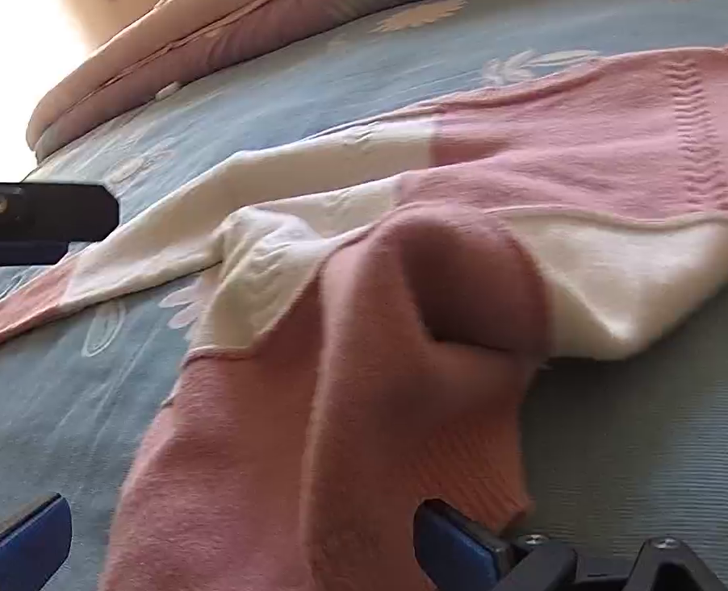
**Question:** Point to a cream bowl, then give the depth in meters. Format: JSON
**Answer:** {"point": null, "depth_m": null}

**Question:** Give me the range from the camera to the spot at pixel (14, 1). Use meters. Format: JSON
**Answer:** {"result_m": 1.915}

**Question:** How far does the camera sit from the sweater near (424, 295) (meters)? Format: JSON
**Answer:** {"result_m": 0.200}

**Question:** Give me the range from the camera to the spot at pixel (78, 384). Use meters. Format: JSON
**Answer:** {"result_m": 0.370}

